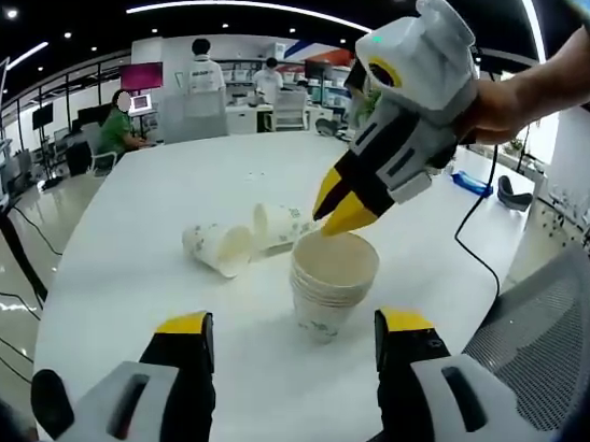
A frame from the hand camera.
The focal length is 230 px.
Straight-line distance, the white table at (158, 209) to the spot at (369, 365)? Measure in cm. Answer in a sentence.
The Euclidean distance from the white table at (158, 209) to the spot at (369, 365) measures 48.3 centimetres.
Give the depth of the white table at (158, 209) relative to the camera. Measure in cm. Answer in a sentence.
From where the picture was taken, the white table at (158, 209) is about 44.0 centimetres away.
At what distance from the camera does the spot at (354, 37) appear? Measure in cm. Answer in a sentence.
The spot at (354, 37) lies at roughly 441.9 centimetres from the camera.
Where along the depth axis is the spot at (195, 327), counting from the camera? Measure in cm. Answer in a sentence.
The spot at (195, 327) appears at a camera distance of 8.8 centimetres.
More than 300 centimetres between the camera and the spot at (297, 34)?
Yes.
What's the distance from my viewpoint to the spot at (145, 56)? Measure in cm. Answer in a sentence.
The spot at (145, 56) lies at roughly 273.7 centimetres from the camera.
